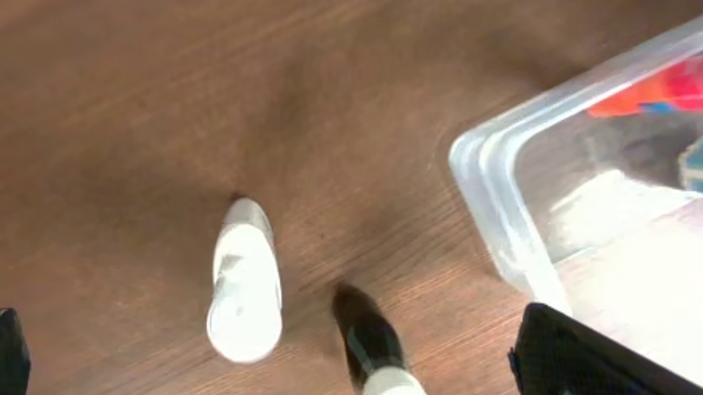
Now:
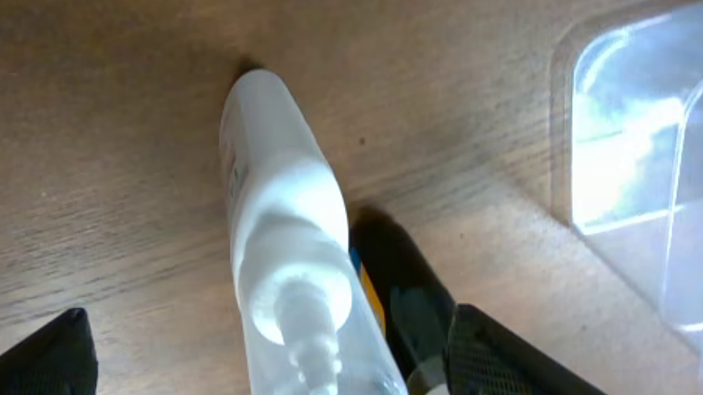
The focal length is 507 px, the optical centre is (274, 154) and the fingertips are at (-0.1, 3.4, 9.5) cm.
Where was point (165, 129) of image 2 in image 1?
[193, 248]
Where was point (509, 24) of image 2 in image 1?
[397, 143]
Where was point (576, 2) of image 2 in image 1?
[436, 122]
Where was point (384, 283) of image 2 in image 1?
[346, 329]
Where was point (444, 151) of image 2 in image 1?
[382, 234]
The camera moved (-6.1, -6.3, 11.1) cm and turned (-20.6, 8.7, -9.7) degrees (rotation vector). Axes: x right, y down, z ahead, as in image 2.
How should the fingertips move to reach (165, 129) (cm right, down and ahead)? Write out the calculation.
Same point in image 1: (193, 248)
Lens distortion: small
Corrected for the turn = (193, 248) rotated by (20.6, -8.7, 9.7) degrees = (111, 42)
Parallax in y = 42 − 129 = -87 px
Pixels from centre = 42 − 154 = -112 px
Depth = (focal length × move down − pixels from centre × move ahead) ÷ parallax = (507 × (-6.3) − (-112) × 11.1) ÷ (-87) = (-3194.1 − (-1243.2)) ÷ (-87) = -1950.9 ÷ (-87) = 22.4 cm
Right of the camera = (x − centre x) × depth ÷ focal length = (165 − 274) × 22.4 ÷ 507 = -4.8 cm
Down from the camera = (y − centre y) × depth ÷ focal length = (129 − 154) × 22.4 ÷ 507 = -1.1 cm
From the fingertips = (right, down, depth) − fingertips = (-4.8, -1.1, 22.4) − (-0.1, 3.4, 9.5) = (-4.7, -4.5, 12.9) cm
Would the fingertips close on that exact spot? no
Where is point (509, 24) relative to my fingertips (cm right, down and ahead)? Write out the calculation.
Same point in image 1: (397, 143)
Lens distortion: small
Corrected for the turn = (397, 143) rotated by (20.6, -8.7, 9.7) degrees = (339, -30)
Parallax in x = 339 − 509 = -170 px
Pixels from centre = 339 − 274 = 65 px
Depth = (focal length × move right − pixels from centre × move ahead) ÷ parallax = (507 × (-6.1) − 65 × 11.1) ÷ (-170) = (-3092.7 − 721.5) ÷ (-170) = -3814.2 ÷ (-170) = 22.4 cm
Right of the camera = (x − centre x) × depth ÷ focal length = (509 − 274) × 22.4 ÷ 507 = 10.4 cm
Down from the camera = (y − centre y) × depth ÷ focal length = (24 − 154) × 22.4 ÷ 507 = -5.7 cm
From the fingertips = (right, down, depth) − fingertips = (10.4, -5.7, 22.4) − (-0.1, 3.4, 9.5) = (10.5, -9.1, 12.9) cm
Would the fingertips close on that exact spot? no
